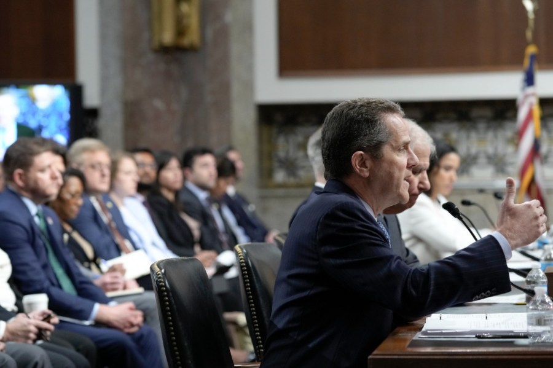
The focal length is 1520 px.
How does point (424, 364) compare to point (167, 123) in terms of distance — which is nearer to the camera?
point (424, 364)

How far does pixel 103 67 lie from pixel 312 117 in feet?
8.23

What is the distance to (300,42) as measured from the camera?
16446 millimetres

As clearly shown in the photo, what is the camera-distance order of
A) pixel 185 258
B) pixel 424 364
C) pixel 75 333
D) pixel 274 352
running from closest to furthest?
pixel 424 364 < pixel 274 352 < pixel 185 258 < pixel 75 333

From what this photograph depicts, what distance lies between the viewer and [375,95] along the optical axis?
642 inches

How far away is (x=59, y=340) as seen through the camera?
7.09m

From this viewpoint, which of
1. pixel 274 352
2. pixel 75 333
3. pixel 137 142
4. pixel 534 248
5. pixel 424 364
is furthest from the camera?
pixel 137 142

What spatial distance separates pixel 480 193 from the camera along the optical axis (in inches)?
630

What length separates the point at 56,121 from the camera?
1428 cm

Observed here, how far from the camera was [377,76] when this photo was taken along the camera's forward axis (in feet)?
53.3

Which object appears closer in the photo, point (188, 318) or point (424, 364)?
point (424, 364)

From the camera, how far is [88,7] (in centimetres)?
1639

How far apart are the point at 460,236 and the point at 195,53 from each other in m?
8.83

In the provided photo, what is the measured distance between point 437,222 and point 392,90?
340 inches

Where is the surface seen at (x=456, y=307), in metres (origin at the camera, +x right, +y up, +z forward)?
(0.60, -0.41, 5.05)

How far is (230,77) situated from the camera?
16.4 meters

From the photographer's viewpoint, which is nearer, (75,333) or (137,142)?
(75,333)

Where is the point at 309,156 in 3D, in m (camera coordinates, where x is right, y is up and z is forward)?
(0.17, 0.13, 7.47)

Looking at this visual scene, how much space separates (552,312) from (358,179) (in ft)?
2.13

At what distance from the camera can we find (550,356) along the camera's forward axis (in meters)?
3.18

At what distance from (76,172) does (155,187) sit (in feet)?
10.7

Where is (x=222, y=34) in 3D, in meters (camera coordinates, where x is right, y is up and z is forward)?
(-0.58, 1.60, 16.28)

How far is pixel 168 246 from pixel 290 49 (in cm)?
543
